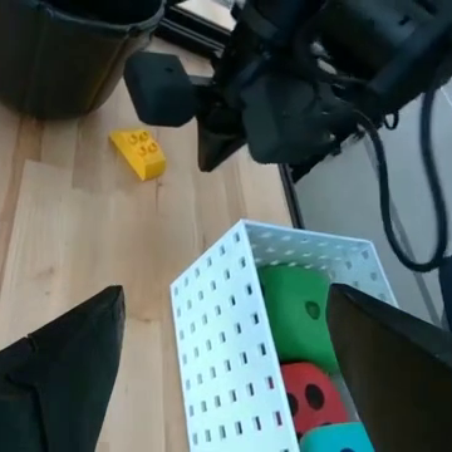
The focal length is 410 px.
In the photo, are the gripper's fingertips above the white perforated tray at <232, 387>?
Yes.
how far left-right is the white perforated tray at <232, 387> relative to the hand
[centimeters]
To line the gripper up with the white perforated tray at <232, 387>, it needs to move 1.7 cm to the right.
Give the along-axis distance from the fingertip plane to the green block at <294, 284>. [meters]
Counting only the direction the gripper points, the green block at <294, 284> is ahead of the jaw tips by 0.204 m.
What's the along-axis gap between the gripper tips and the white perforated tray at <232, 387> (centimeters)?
The approach-axis offset between the TCP and the white perforated tray at <232, 387> is 13.0 cm.
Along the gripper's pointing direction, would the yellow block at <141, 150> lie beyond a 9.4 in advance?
Yes.
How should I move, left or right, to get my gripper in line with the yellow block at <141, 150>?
Relative to the end effector, the yellow block at <141, 150> falls on the left.
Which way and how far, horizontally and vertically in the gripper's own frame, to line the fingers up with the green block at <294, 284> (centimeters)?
To line the gripper up with the green block at <294, 284> in its own frame, it should move 7.3 cm to the right and 10.1 cm down.
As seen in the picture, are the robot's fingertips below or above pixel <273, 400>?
The robot's fingertips appear above pixel <273, 400> in the picture.
